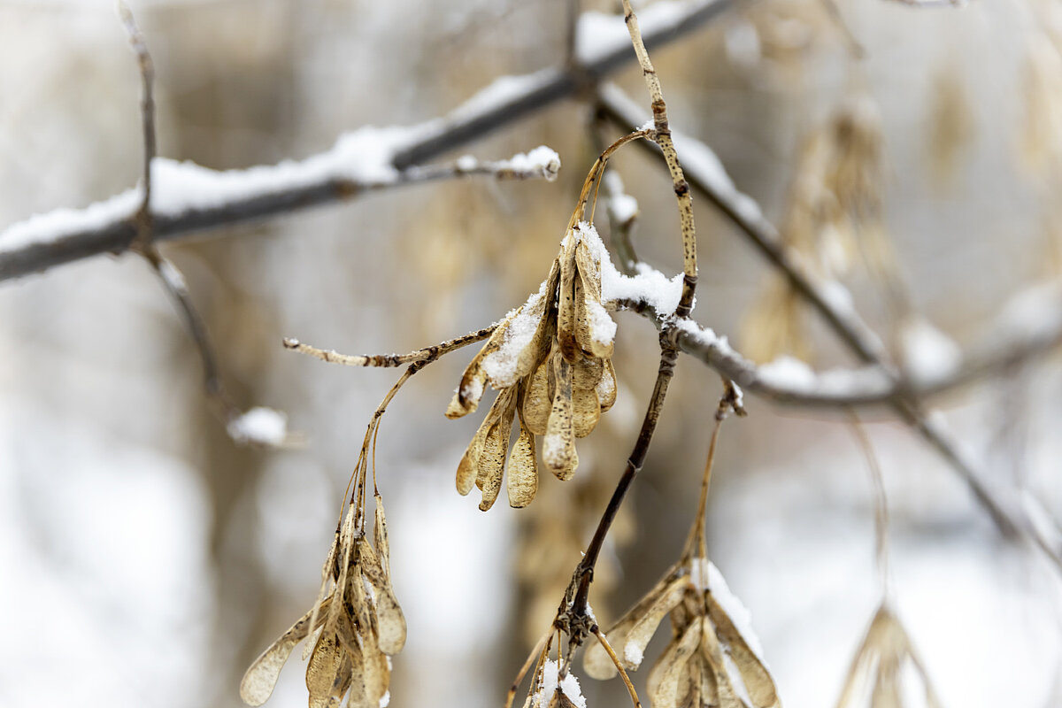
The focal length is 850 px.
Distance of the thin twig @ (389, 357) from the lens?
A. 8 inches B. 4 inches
A.

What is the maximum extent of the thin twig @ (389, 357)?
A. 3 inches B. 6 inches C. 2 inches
C.

